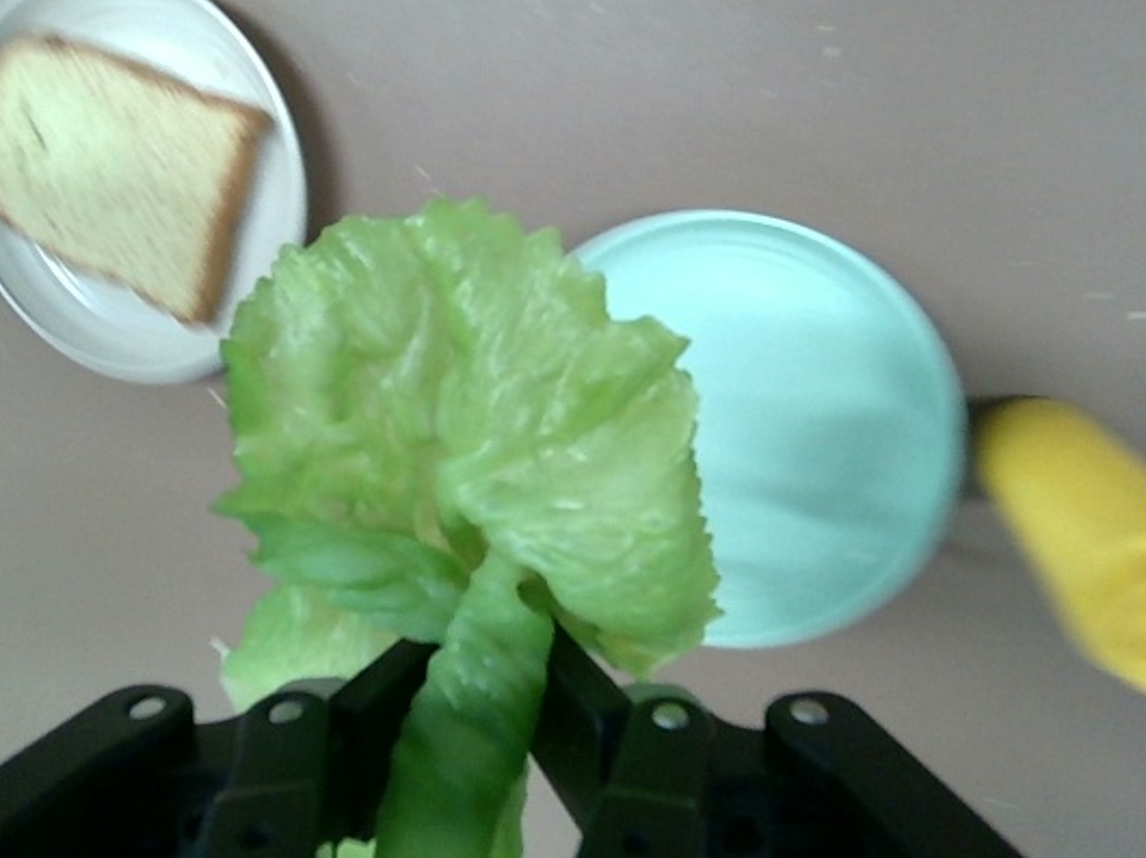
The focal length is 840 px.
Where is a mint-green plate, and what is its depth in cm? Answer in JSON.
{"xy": [833, 426], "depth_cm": 36.9}
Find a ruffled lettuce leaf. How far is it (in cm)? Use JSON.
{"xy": [463, 435], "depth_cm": 13.3}
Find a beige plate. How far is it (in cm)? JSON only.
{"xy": [31, 286], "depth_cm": 44.3}
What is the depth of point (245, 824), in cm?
8.7
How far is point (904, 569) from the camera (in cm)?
35.8
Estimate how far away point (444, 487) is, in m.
0.133
